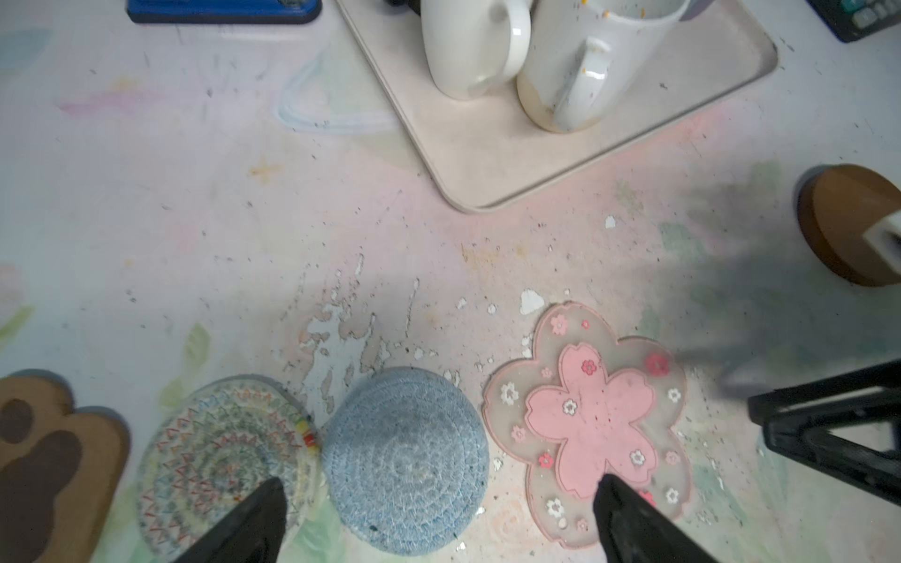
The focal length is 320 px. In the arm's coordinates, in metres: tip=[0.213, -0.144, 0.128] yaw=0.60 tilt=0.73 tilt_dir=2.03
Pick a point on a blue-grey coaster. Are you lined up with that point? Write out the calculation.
Blue-grey coaster: at (405, 463)
Where the gripper would land, going straight down: (413, 435)
Error right in the image: about -0.005 m
Error up in the image: about -0.016 m
Image right, in the arm's axes = (cos(yaw), sin(yaw)) = (cos(0.60), sin(0.60)) = (0.825, 0.565)
Image up, in the arm's axes = (-sin(yaw), cos(yaw)) = (-0.565, 0.825)
Move = error right * image right + error up * image up = -0.005 * (0.825, 0.565) + (-0.016) * (-0.565, 0.825) = (0.005, -0.016) m
Goal = tip + move = (0.213, -0.144) + (0.005, -0.016) = (0.218, -0.160) m
Length of the move = sqrt(0.005^2 + (-0.016)^2) = 0.017 m
Lined up (within 0.02 m)? 0.017 < 0.02, so yes
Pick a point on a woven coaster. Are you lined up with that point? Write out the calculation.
Woven coaster: at (224, 463)
Where the gripper would land, going straight down: (413, 435)
Error right in the image: about -0.116 m
Error up in the image: about -0.014 m
Image right, in the arm's axes = (cos(yaw), sin(yaw)) = (cos(0.60), sin(0.60)) = (0.825, 0.565)
Image up, in the arm's axes = (-sin(yaw), cos(yaw)) = (-0.565, 0.825)
Move = error right * image right + error up * image up = -0.116 * (0.825, 0.565) + (-0.014) * (-0.565, 0.825) = (-0.088, -0.077) m
Goal = tip + move = (0.213, -0.144) + (-0.088, -0.077) = (0.125, -0.221) m
Length of the move = sqrt((-0.088)^2 + (-0.077)^2) = 0.117 m
Lined up (within 0.02 m)? 0.117 >= 0.02, so no
